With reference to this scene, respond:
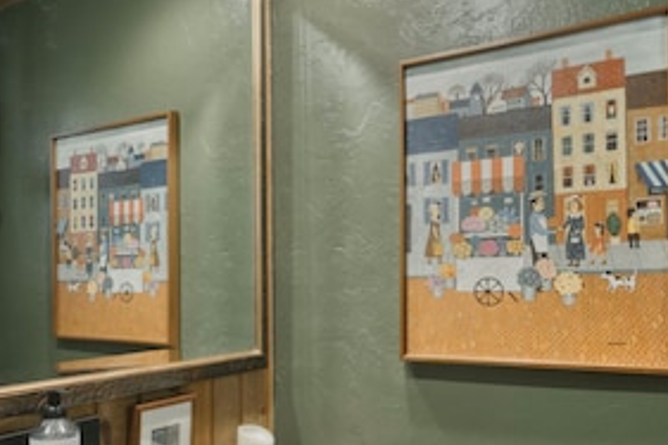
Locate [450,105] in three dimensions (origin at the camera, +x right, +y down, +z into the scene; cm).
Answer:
(28, -28, 171)

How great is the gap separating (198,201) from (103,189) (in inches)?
12.7

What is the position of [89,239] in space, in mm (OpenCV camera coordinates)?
(-573, 43, 1498)

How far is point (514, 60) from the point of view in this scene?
5.39 ft

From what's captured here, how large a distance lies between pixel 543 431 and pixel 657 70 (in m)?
0.83

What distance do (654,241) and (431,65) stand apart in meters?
0.68

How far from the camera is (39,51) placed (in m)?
1.38

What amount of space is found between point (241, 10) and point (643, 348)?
1.39 metres

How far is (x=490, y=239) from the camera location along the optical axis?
1625 mm

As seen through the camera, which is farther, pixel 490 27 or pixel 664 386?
pixel 490 27

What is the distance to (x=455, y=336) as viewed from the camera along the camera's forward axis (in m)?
1.64

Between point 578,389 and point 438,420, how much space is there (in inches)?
13.8

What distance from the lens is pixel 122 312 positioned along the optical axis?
1.55 meters

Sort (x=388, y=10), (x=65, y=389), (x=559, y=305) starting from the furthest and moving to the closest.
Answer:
(x=388, y=10) > (x=559, y=305) > (x=65, y=389)

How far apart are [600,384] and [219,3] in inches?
55.9

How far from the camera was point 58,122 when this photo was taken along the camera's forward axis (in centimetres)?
143

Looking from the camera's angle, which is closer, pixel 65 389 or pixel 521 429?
pixel 65 389

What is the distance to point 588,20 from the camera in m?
1.58

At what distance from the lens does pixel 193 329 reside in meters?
1.74

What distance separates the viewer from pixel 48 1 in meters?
1.42

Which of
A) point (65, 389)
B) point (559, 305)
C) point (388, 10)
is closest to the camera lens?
point (65, 389)

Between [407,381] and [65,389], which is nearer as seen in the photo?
[65,389]

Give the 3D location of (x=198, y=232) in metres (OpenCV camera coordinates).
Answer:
(-0.38, 0.03, 1.81)
